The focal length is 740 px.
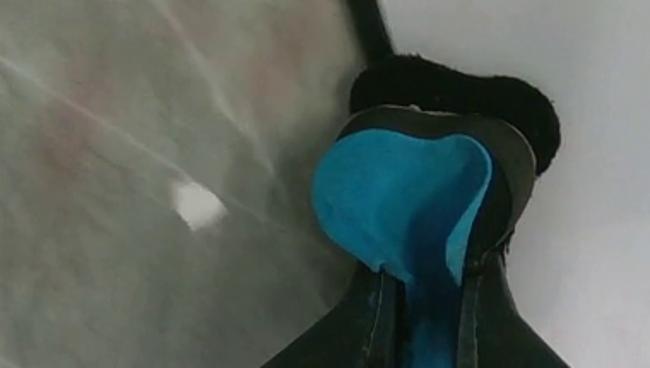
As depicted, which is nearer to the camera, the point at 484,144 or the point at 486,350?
the point at 486,350

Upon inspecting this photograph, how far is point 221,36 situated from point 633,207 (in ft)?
0.328

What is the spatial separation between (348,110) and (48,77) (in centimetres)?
5.1

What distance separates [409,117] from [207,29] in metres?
0.039

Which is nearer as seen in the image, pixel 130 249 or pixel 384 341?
pixel 384 341

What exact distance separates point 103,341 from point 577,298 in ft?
0.345

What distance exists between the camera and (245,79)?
0.140m

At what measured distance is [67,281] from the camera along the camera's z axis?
15.1 cm

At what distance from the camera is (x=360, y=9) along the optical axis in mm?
137

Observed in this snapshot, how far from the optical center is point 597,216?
0.165 meters

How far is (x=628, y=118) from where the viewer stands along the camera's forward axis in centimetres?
15.6

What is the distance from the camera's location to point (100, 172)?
143mm

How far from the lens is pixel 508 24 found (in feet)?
0.467

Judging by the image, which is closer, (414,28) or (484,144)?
(484,144)

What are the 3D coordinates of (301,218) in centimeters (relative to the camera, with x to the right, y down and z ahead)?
(-0.4, 0.7, 15.3)

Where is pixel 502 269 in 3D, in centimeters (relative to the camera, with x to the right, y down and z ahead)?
(3.1, 1.5, 12.8)

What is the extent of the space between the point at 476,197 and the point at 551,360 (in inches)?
1.41

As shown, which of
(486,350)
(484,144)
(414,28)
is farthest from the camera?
(414,28)

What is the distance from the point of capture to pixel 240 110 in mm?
142

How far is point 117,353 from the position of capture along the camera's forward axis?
0.522 ft

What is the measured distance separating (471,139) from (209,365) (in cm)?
8.0

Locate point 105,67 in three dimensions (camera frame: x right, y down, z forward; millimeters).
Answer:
(-36, -20, 135)

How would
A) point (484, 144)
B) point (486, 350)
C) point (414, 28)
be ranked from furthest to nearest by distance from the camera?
point (414, 28)
point (484, 144)
point (486, 350)
